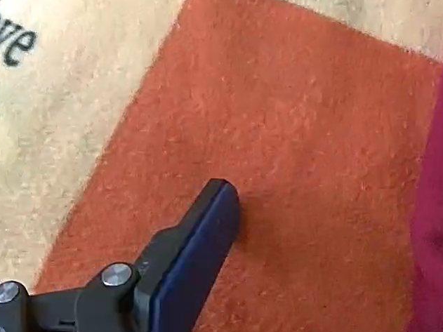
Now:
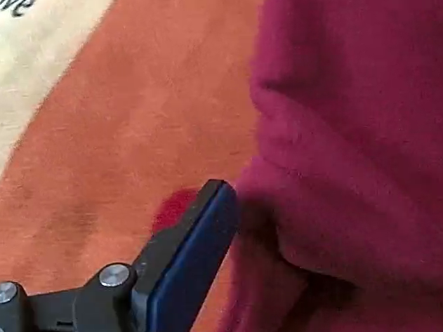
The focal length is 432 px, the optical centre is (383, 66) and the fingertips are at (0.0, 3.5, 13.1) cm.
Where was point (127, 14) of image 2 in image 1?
[186, 77]
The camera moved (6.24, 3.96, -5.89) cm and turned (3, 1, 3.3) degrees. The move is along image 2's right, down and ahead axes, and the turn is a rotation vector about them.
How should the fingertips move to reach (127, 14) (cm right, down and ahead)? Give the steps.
Same point in image 1: (186, 77)
Lens distortion: too large to triangulate
Depth by eye ≈ 18.5 cm
Right of the camera ≈ -12.6 cm
Down from the camera ≈ -2.6 cm
From the fingertips = (right, down, depth) - fingertips = (-12.6, -2.6, 18.5) - (0.0, 3.5, 13.1) = (-12.6, -6.1, 5.4) cm
Between the fingers? no
